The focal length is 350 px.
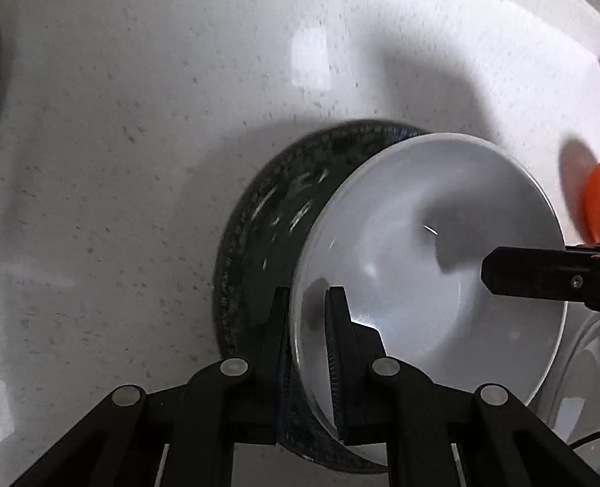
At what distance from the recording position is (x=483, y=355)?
0.484ft

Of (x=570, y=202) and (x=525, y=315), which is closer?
(x=525, y=315)

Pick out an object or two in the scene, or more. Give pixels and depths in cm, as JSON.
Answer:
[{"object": "white bowl", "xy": [440, 255], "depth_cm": 15.1}, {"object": "dark patterned plate", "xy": [269, 215], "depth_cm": 15.5}]

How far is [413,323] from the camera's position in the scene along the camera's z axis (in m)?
0.15

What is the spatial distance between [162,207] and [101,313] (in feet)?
0.20

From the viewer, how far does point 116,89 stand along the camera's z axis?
0.16m

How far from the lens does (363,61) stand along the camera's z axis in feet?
0.65

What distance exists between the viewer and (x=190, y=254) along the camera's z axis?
0.16m

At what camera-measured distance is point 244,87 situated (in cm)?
17.6

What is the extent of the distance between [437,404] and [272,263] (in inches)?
3.94

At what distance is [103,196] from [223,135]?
69 mm

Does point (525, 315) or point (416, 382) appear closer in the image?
point (416, 382)

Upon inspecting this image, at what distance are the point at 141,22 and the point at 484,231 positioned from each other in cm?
22.0

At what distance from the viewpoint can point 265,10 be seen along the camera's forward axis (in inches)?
7.30

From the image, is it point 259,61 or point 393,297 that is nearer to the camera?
point 393,297

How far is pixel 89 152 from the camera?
150mm

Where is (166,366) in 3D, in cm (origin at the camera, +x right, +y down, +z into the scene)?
(-6.3, 5.9, 15.0)

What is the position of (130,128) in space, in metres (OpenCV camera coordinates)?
(-0.087, -0.057, 0.157)
